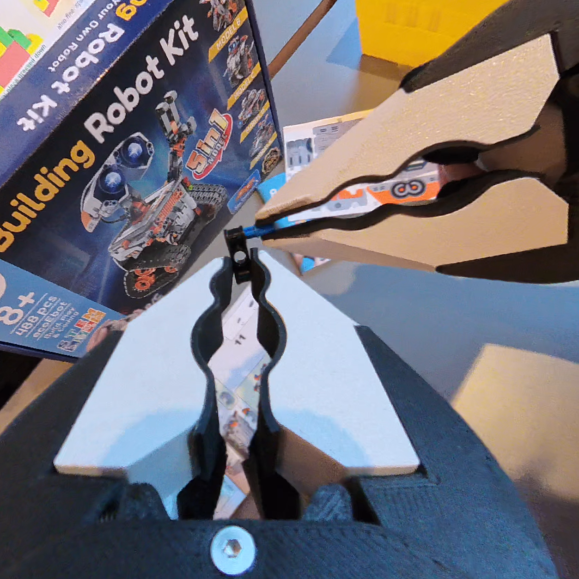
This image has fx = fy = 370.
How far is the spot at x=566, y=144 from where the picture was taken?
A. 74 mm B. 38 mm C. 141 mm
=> C
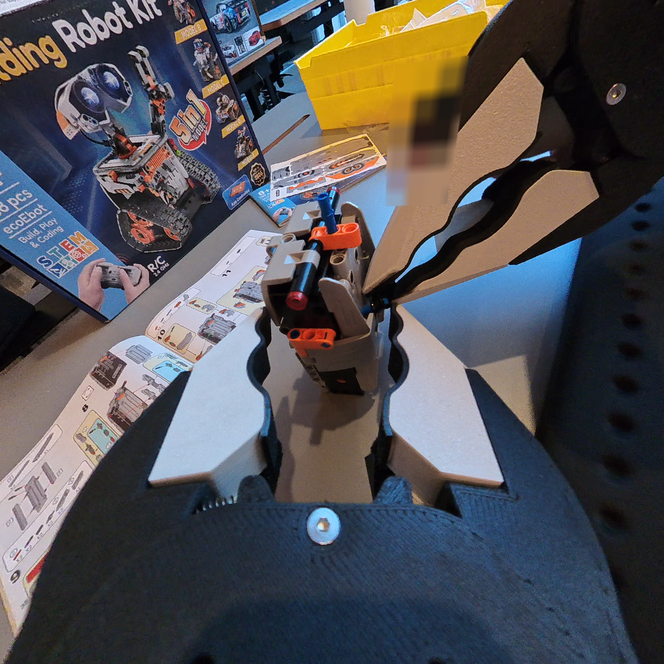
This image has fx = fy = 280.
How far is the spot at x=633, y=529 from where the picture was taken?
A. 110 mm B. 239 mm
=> A
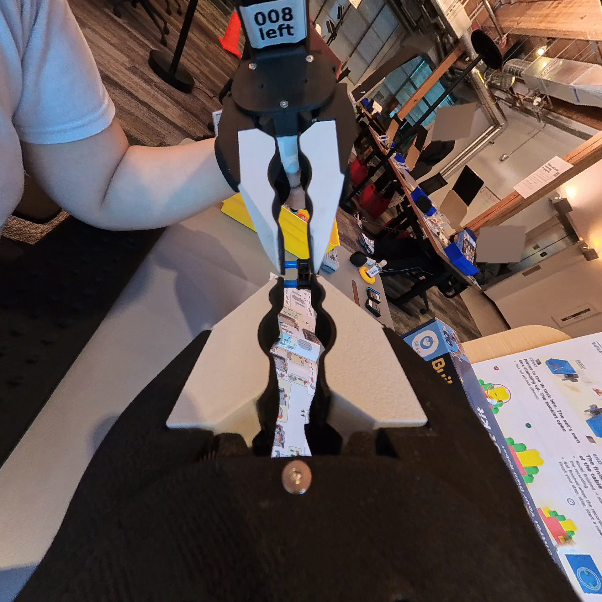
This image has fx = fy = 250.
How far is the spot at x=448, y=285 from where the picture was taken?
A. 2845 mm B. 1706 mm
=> A
